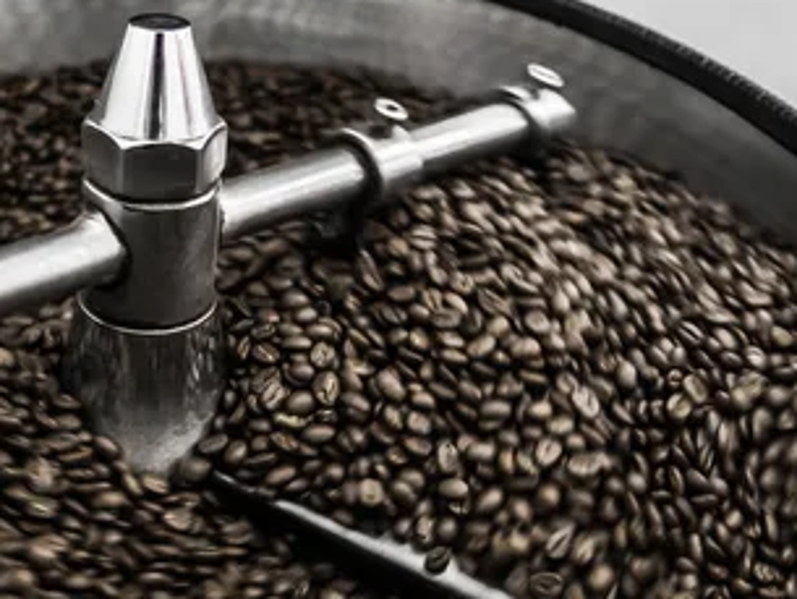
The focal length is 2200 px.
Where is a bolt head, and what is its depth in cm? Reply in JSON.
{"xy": [155, 119], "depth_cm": 58.0}
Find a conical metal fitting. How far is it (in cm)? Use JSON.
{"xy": [160, 244], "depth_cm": 59.8}
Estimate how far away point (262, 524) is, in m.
0.616
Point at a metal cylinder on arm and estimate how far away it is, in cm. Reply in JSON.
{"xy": [90, 257], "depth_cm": 59.4}
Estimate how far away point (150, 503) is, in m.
0.601
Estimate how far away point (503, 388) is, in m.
0.619
